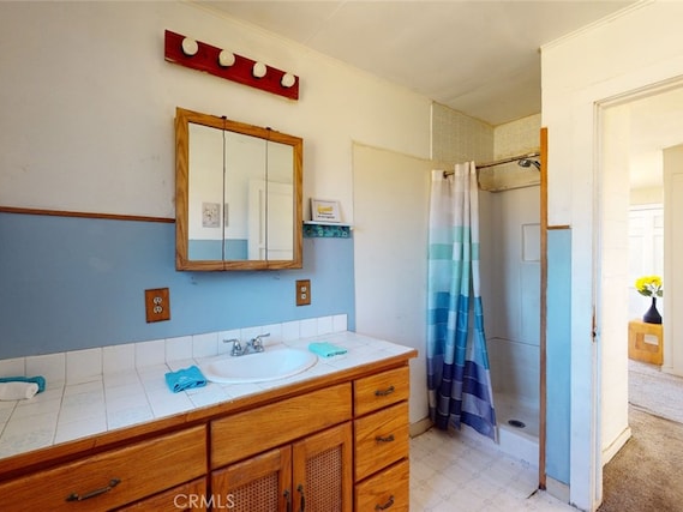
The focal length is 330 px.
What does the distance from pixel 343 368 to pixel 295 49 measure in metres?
1.64

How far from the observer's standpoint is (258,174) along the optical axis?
161 cm

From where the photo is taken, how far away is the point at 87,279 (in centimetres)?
128

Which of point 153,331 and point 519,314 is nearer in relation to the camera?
point 153,331

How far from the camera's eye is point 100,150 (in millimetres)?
1309

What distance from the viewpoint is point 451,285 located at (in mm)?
2240

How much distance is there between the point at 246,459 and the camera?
1.09 metres

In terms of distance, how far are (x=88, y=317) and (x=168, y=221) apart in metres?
0.46

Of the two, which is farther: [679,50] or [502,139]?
[502,139]

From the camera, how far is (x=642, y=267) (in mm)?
4837

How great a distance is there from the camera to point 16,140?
118cm

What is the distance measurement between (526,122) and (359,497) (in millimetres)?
2865

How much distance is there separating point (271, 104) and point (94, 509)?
5.45 feet

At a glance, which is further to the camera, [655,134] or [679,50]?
[655,134]

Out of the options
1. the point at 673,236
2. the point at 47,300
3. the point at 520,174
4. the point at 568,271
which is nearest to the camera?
the point at 47,300

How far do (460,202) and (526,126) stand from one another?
1095mm

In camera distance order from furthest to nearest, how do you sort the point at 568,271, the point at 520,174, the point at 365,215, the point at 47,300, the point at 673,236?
the point at 673,236 → the point at 520,174 → the point at 365,215 → the point at 568,271 → the point at 47,300

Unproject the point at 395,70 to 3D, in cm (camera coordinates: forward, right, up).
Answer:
(201, 33, 114)

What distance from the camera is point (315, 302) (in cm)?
185

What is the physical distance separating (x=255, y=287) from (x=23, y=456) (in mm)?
969

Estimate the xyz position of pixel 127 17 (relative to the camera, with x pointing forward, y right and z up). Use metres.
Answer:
(1.36, -0.85, 0.95)

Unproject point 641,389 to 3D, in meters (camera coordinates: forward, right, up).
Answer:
(2.96, 2.80, -1.24)

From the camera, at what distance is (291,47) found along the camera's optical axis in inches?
69.6
